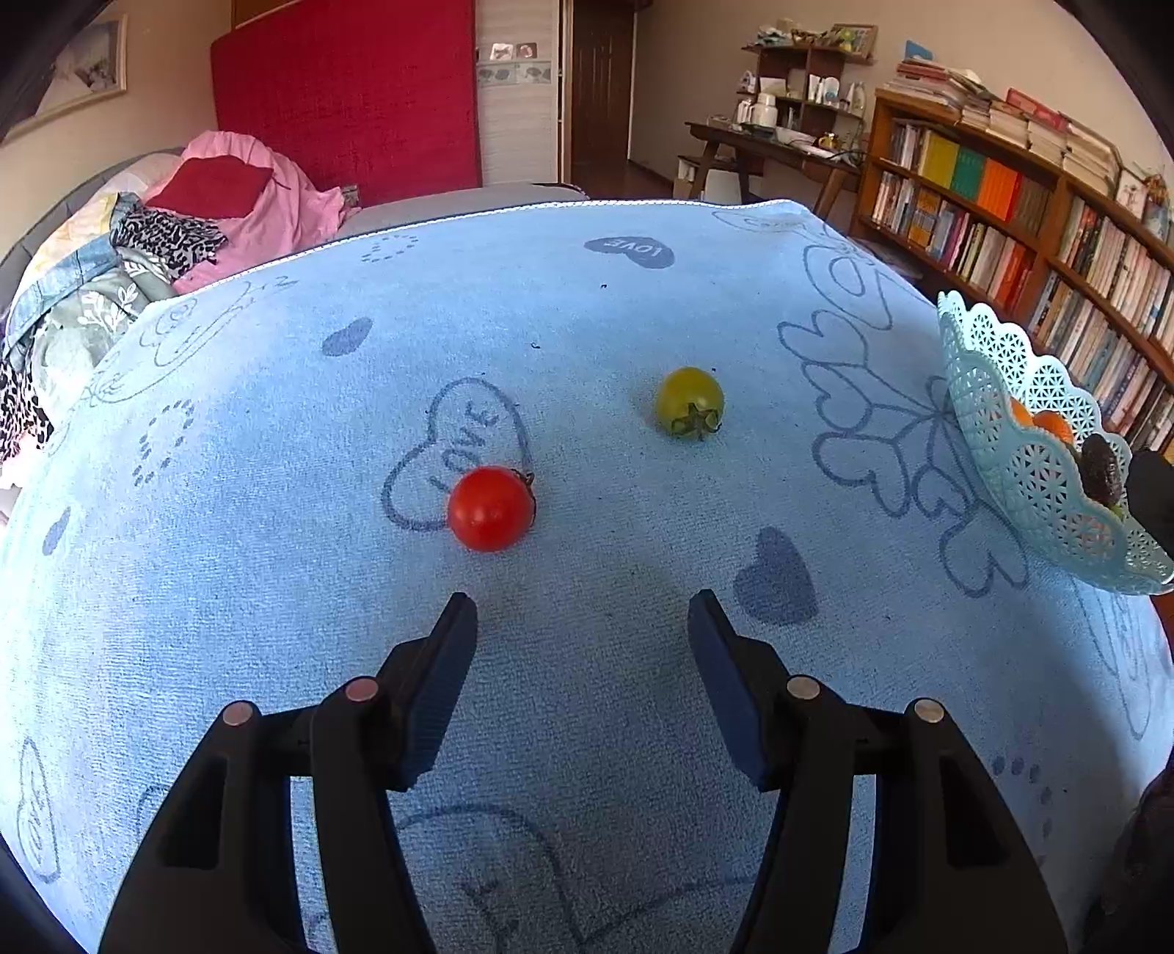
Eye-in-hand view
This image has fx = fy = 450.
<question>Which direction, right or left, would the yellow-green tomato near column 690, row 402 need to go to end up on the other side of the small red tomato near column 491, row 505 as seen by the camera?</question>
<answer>left</answer>
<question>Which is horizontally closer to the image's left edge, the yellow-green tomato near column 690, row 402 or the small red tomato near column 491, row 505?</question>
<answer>the small red tomato</answer>
